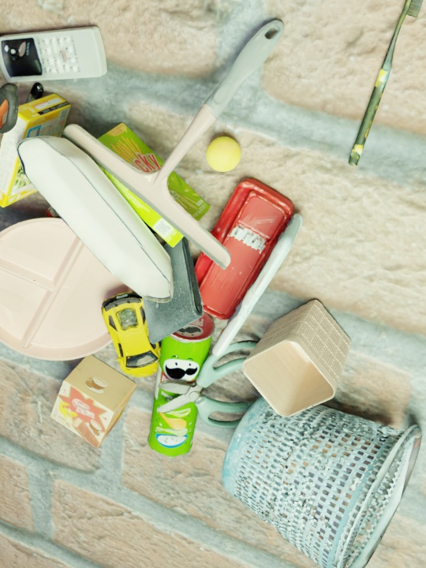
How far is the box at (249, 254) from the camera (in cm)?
88.2
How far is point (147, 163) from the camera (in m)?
0.871
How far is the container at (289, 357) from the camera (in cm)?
89.3
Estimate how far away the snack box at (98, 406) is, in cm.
113.0
